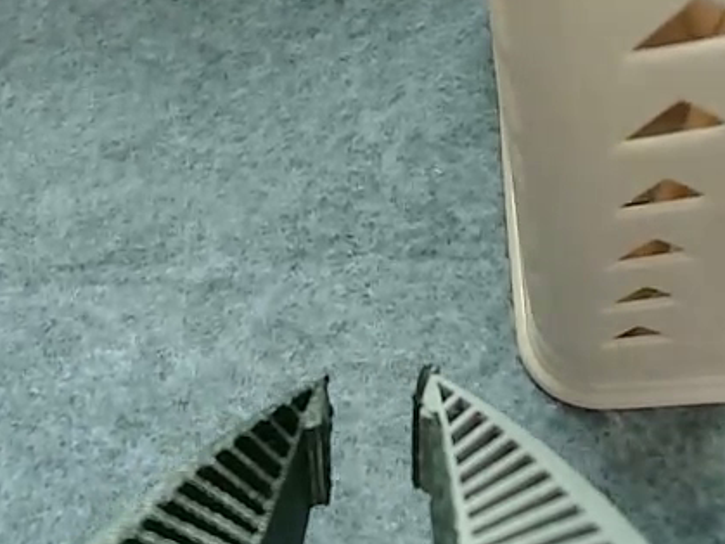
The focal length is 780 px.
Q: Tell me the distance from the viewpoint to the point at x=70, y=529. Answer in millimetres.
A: 194 mm
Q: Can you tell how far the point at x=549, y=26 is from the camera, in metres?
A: 0.089 m
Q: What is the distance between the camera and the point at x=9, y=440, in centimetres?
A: 21.2 cm
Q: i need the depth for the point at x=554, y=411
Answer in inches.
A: 7.1 in
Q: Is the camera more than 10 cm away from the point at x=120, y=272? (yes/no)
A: yes
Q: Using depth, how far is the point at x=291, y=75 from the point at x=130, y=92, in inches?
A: 2.3 in
